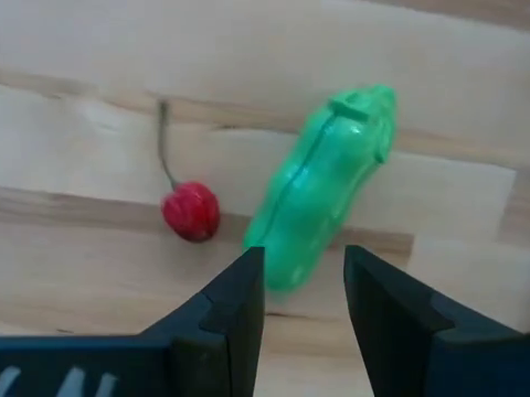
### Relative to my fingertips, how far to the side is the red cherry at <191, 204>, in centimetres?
left: 4.2

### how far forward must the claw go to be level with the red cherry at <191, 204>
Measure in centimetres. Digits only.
3.4

